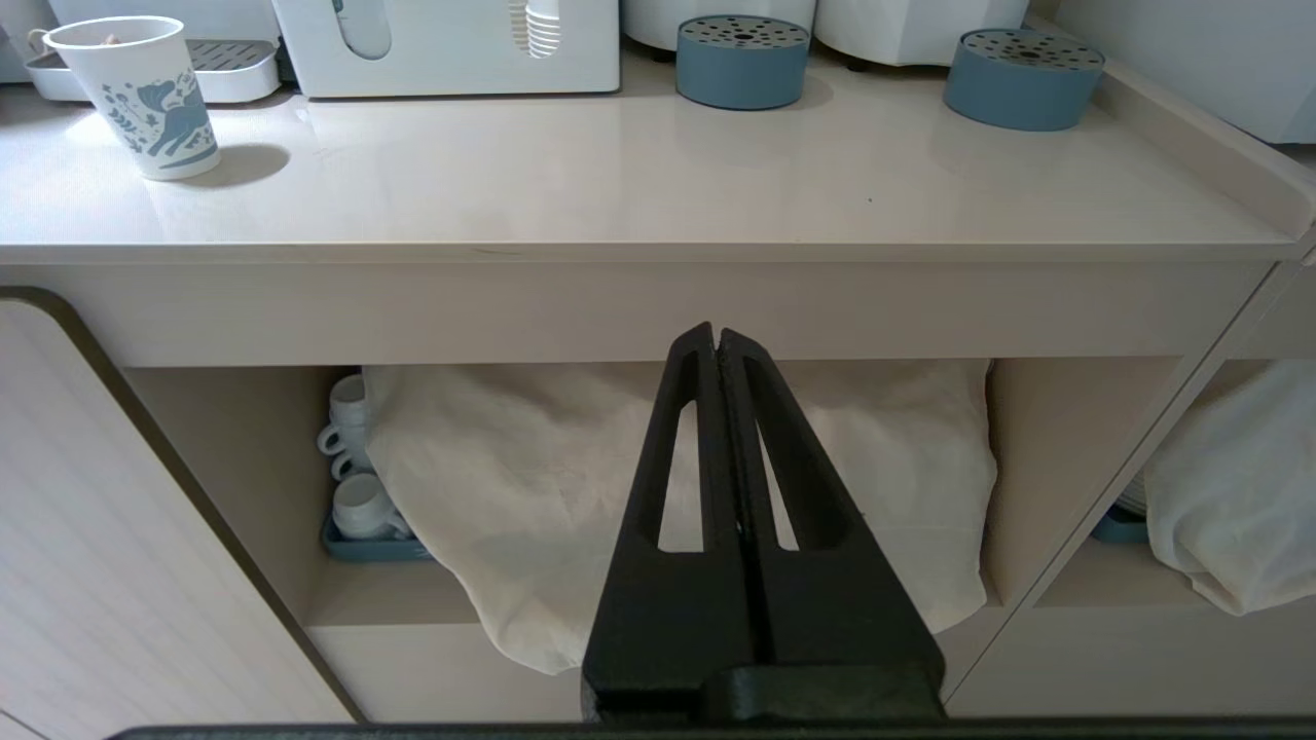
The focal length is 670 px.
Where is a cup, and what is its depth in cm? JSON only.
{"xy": [367, 520], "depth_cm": 76.9}
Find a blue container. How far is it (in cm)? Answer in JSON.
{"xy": [1025, 73], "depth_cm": 54.5}
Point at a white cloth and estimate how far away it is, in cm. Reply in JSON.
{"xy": [505, 440], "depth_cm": 72.3}
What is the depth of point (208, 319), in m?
0.451
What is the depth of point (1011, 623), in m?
0.789
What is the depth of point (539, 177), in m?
0.480
